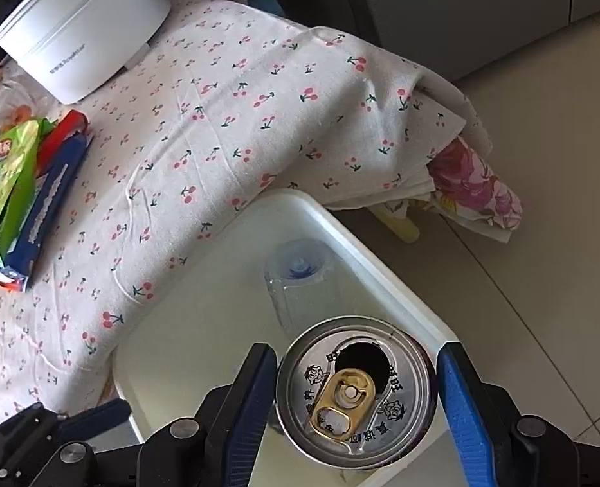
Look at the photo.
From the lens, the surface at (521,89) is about 57.1 centimetres away.
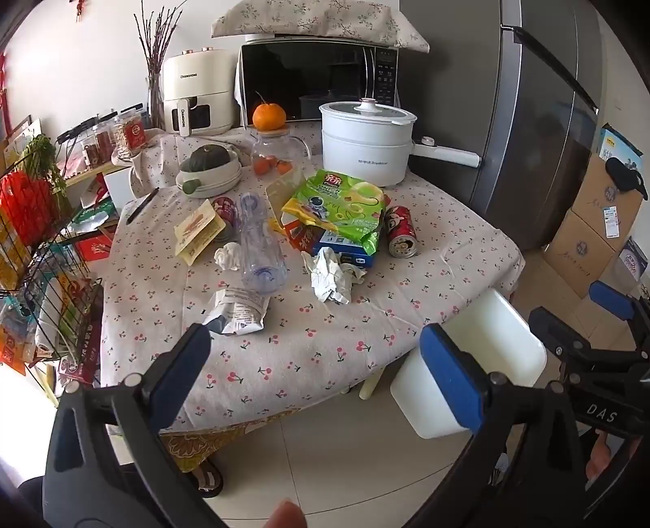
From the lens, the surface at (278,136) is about 57.2 centimetres away.
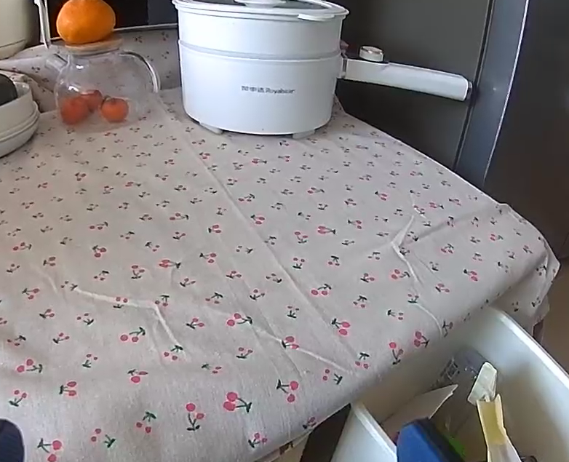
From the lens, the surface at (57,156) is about 51.5 centimetres away.
